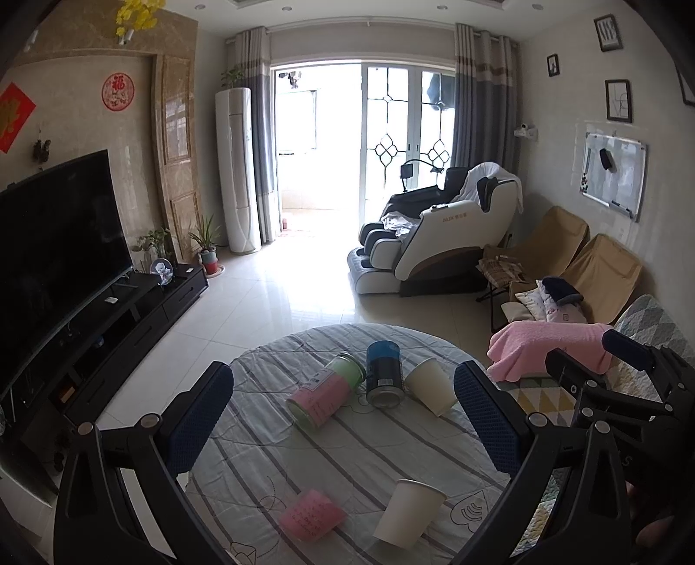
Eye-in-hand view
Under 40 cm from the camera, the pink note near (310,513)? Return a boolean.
True
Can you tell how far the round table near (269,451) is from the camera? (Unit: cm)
34.8 cm.
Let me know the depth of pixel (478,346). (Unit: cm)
154.7 cm.
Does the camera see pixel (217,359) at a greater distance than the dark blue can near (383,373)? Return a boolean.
True
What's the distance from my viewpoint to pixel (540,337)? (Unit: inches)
30.1 in.
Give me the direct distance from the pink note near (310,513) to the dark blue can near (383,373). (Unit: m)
0.254 m.
